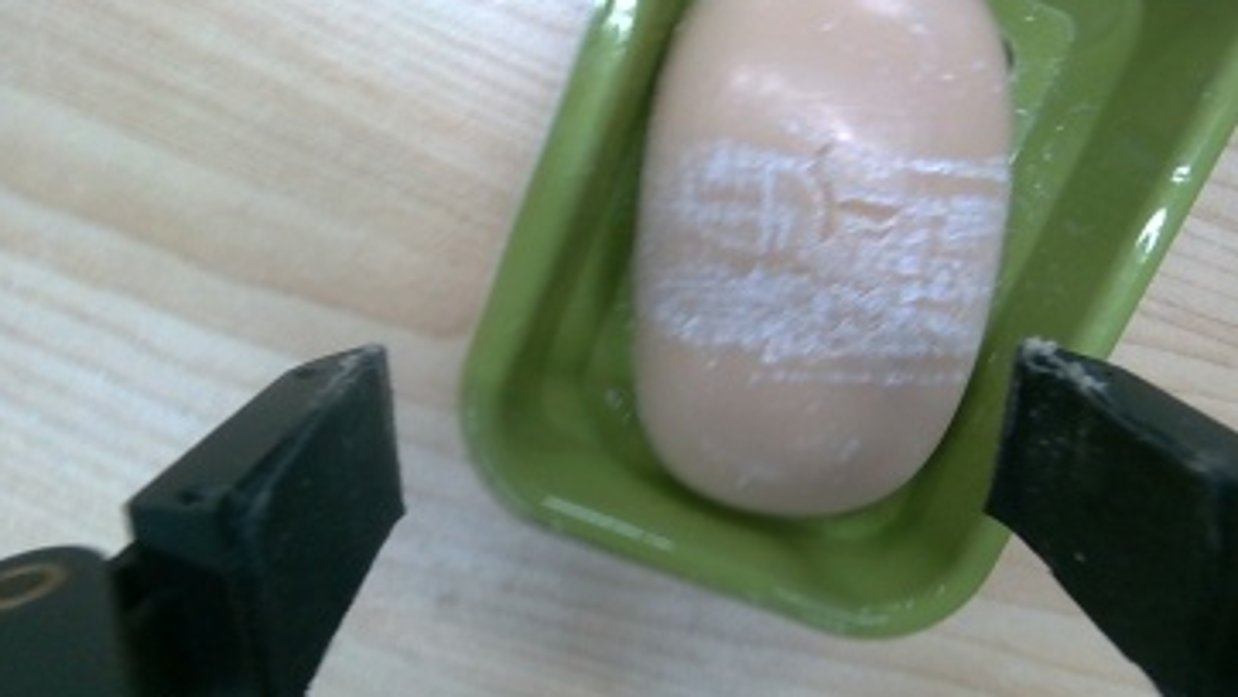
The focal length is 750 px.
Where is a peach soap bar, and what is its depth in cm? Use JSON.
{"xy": [822, 223], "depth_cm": 10.7}
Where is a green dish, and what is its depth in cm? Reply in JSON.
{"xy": [565, 449], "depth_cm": 12.6}
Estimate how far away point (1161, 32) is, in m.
0.12
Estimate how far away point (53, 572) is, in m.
0.06
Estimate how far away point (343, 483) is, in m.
0.08
